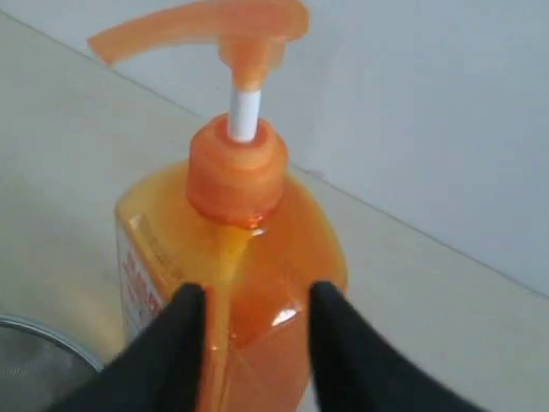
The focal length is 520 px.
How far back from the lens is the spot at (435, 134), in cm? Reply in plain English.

Seen from the camera, the spot at (435, 134) lies at a depth of 42.3 centimeters.

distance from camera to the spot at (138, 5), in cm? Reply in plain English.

Measured from the camera, the spot at (138, 5) is 52.5 centimeters away.

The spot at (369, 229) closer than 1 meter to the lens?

yes

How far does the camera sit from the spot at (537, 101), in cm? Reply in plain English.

Relative to the camera, the spot at (537, 101) sits at a depth of 36.2 centimeters.

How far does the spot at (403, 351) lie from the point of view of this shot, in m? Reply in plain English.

The range from the camera to the spot at (403, 351) is 0.411 meters.

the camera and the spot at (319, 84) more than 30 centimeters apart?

yes

